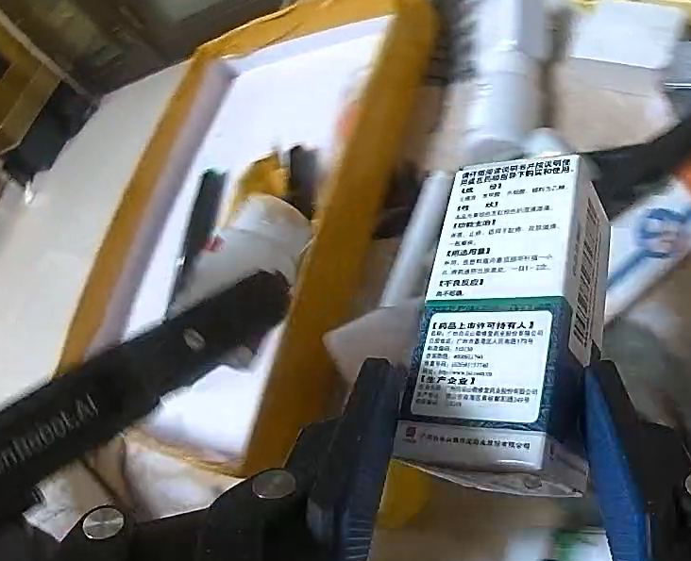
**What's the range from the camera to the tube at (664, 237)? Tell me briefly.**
7.9 inches or so.

